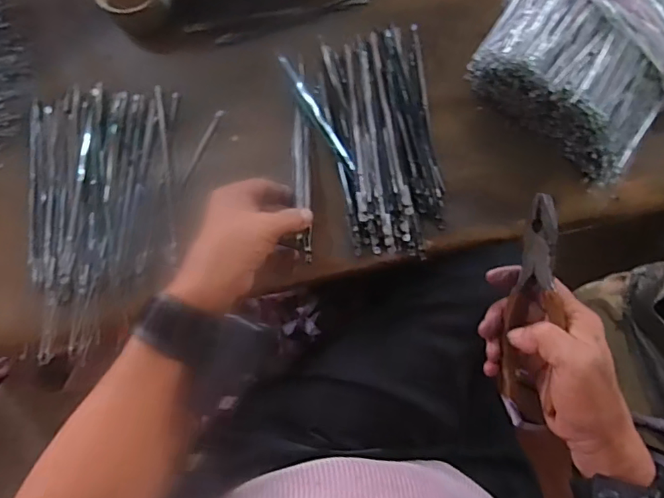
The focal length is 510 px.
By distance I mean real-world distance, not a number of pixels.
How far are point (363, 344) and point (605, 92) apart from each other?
314 millimetres

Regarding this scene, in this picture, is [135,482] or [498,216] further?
[498,216]

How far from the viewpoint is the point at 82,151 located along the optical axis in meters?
0.51

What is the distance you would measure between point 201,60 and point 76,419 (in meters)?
0.36

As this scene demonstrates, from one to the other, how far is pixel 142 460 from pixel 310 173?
266 millimetres

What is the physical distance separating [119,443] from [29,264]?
237 mm

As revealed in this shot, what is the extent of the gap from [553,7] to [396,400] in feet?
1.26

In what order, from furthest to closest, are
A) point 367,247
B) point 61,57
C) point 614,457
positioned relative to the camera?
point 61,57, point 367,247, point 614,457

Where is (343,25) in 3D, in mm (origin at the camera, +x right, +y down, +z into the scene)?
(13, -231, 521)

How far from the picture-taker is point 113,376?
1.179 feet

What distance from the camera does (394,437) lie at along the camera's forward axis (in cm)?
47.1

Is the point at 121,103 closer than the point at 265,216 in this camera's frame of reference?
No

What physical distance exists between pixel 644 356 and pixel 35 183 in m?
0.65

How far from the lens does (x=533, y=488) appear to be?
0.48 m

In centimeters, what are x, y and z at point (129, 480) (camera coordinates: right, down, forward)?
(-12.9, 14.8, 34.3)

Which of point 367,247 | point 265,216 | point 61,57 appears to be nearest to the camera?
point 265,216

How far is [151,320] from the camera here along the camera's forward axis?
365 millimetres

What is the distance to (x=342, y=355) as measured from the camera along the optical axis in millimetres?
497

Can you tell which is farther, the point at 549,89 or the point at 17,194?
the point at 17,194

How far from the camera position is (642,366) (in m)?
0.56

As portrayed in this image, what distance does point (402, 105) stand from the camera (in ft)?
1.60

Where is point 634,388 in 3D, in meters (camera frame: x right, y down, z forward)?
(0.347, 0.159, 0.572)

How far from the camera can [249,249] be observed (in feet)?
1.30
